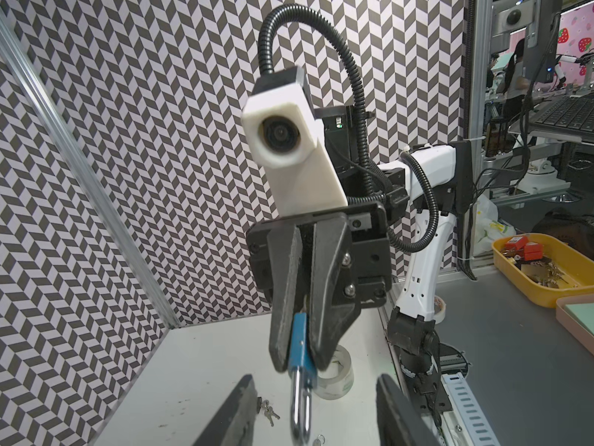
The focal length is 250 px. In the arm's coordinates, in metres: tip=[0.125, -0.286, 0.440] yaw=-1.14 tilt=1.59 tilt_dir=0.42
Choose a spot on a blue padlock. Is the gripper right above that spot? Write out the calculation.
Blue padlock: pixel (299, 339)
Spot straight below the gripper: below the picture
Error right in the picture ≈ -0.004 m
Error up in the picture ≈ 0.022 m
Picture right, in the arm's axes = (cos(yaw), sin(yaw)) = (cos(-1.14), sin(-1.14)) = (0.418, -0.909)
Picture up, in the arm's axes = (-sin(yaw), cos(yaw)) = (0.909, 0.418)
Move = error right * picture right + error up * picture up = -0.004 * (0.418, -0.909) + 0.022 * (0.909, 0.418) = (0.018, 0.013) m
Goal = tip + move = (0.125, -0.286) + (0.018, 0.013) = (0.143, -0.273) m
Length of the move = sqrt(0.018^2 + 0.013^2) = 0.022 m
Lined up (within 0.02 m)? 0.022 >= 0.02, so no
